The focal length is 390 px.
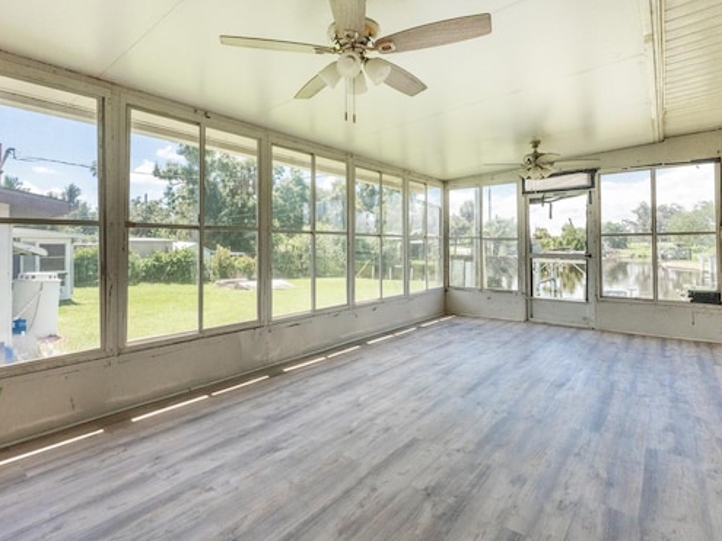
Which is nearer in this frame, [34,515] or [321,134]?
[34,515]

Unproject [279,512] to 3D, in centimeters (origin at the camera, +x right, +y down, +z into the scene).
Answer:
(-45, 132, 212)

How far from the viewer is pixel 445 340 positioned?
6.32 meters

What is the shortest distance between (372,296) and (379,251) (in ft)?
2.71

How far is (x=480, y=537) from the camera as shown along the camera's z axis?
199 centimetres

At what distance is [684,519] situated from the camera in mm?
2165

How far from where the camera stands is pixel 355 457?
2725mm

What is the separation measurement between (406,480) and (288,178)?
393cm

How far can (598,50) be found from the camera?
3.21m

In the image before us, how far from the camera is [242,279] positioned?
15.0ft

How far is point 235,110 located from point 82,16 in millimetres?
1823

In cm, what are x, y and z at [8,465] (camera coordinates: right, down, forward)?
(-240, 133, 251)

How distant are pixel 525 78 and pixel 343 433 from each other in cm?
346

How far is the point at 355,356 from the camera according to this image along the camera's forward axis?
17.5ft

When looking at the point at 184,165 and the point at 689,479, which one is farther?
the point at 184,165

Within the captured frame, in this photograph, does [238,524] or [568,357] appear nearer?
[238,524]

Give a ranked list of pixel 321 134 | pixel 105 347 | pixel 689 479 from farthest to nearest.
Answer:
1. pixel 321 134
2. pixel 105 347
3. pixel 689 479

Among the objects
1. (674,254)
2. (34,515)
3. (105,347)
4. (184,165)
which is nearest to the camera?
(34,515)

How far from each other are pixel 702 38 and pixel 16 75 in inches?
215

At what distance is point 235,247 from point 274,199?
2.91ft

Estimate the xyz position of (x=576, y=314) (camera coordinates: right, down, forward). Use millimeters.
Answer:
(3936, 804, 7501)

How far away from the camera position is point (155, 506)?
213cm

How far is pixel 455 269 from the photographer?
888 centimetres
